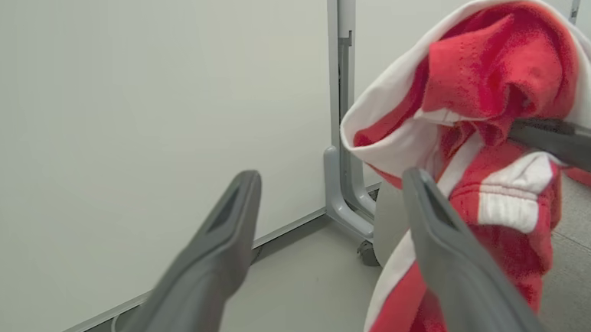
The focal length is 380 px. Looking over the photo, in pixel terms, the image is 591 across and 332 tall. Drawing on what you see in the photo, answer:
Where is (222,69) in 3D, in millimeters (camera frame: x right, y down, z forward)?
(-129, -173, 682)

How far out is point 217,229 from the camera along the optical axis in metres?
0.085

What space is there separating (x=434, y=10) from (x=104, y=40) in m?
0.742

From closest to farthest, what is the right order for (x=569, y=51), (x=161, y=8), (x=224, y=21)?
(x=569, y=51) < (x=161, y=8) < (x=224, y=21)

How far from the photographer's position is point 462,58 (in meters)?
0.127

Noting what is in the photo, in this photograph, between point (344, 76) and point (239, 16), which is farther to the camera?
point (344, 76)

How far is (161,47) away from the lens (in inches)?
24.22

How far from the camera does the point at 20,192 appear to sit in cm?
58.4

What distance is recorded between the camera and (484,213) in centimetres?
13.1

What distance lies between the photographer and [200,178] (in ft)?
2.413

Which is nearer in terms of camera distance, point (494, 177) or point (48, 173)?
point (494, 177)

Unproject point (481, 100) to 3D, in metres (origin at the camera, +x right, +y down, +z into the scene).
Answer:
(0.068, -0.024, 0.128)

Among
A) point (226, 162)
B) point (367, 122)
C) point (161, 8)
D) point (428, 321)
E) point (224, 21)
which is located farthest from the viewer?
point (226, 162)

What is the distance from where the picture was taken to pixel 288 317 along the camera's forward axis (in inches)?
30.15

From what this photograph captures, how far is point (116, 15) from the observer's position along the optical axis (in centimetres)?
56.7

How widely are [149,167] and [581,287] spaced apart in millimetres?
650

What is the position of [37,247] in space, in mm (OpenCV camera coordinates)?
(-400, 127, 624)

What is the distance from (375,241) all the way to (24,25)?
0.641m

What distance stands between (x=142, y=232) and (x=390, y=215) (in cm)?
44.5

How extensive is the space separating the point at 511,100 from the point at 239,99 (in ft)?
2.050

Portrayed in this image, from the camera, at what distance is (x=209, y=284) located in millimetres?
74

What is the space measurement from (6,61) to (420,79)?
57.9 centimetres

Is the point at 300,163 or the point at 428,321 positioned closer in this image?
the point at 428,321
